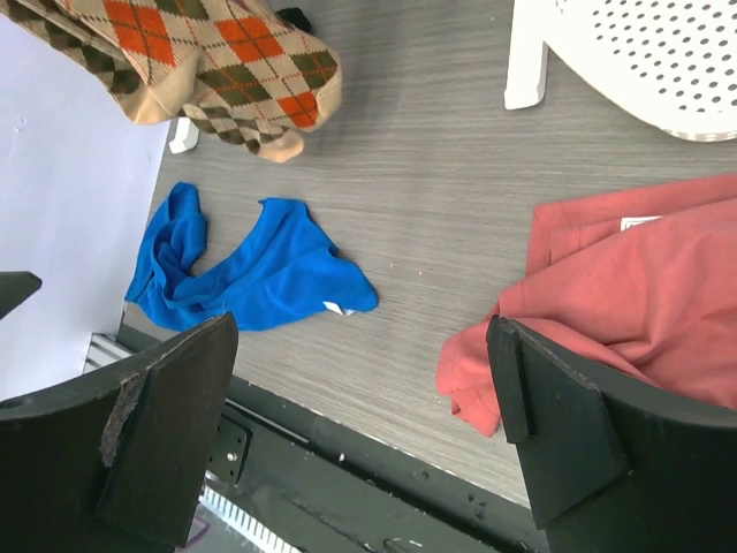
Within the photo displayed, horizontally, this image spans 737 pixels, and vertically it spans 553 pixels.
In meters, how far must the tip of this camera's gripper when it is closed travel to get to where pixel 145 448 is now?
0.074

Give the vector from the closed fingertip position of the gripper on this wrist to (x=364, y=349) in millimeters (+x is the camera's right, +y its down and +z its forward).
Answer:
(-3, 59, 321)

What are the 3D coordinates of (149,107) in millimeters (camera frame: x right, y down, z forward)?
(-202, -154, 409)

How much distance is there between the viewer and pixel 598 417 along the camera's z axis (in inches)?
3.24

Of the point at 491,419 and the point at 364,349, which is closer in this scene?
the point at 491,419

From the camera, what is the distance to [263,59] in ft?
1.161

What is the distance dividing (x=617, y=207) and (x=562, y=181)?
0.053m

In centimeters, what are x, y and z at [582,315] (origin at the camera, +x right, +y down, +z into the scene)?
(15.9, 2.9, 33.8)

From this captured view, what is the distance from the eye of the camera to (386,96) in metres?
0.501

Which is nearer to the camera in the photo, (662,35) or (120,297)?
(662,35)

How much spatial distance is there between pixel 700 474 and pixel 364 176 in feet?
1.533

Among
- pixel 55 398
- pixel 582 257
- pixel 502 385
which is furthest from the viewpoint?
pixel 582 257

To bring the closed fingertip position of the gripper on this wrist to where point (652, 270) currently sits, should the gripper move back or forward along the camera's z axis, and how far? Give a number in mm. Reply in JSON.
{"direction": "forward", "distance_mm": 160}

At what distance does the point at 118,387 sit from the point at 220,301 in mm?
503

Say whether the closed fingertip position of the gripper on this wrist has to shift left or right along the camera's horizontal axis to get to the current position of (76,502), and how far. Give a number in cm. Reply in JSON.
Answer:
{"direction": "left", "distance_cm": 4.4}

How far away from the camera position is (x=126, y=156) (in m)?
0.752

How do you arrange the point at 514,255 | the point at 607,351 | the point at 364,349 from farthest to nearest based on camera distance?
the point at 364,349 → the point at 514,255 → the point at 607,351

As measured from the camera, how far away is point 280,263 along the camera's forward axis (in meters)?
0.541

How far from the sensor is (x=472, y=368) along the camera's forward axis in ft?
1.163

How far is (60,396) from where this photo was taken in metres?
0.079

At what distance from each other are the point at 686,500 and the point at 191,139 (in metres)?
0.724

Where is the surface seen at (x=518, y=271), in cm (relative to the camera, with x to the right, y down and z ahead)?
(13.1, -0.4, 39.6)

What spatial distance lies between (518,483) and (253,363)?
32.8cm

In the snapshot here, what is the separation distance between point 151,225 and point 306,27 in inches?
14.17

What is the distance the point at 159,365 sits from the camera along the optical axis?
98 millimetres

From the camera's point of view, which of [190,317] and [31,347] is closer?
[190,317]

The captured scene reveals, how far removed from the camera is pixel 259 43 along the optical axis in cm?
34.6
